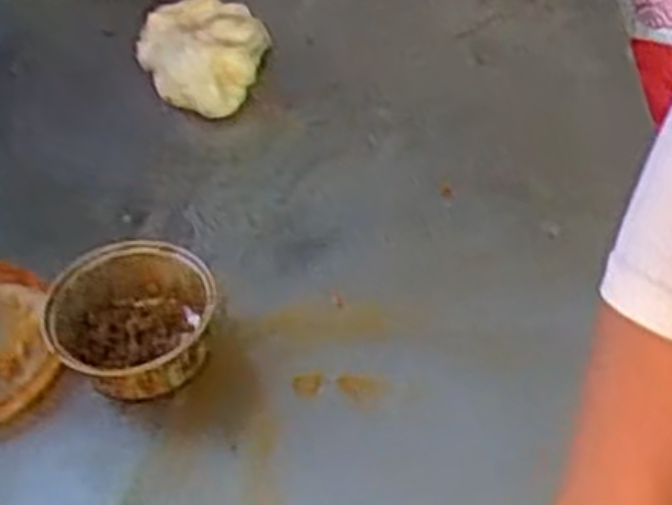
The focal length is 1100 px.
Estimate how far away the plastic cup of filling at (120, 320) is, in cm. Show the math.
Opposite edges: (41, 319), (217, 319)
Physical span: about 8.9 cm
Span in pixels = 217 - 41 = 176 px
Distance = focal length * physical span / span in pixels = 1100 * 8.9 / 176 = 55.6 cm
